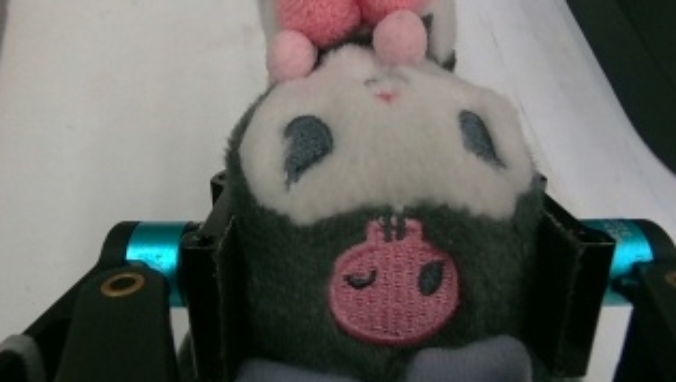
Of the spot at <213, 24> and the spot at <580, 237>, the shallower in depth is the spot at <580, 237>.
Looking at the spot at <406, 348> and the spot at <638, 95>, the one further back is the spot at <638, 95>.
Looking at the spot at <202, 183> and the spot at <295, 78>, the one further back is the spot at <202, 183>.
Looking through the camera, the spot at <26, 254> is about 20 cm away.
The spot at <202, 183> lies at a distance from the spot at <406, 348> of about 17 cm.
distance from the spot at <26, 254> to the spot at <638, 95> is roughly 28 cm
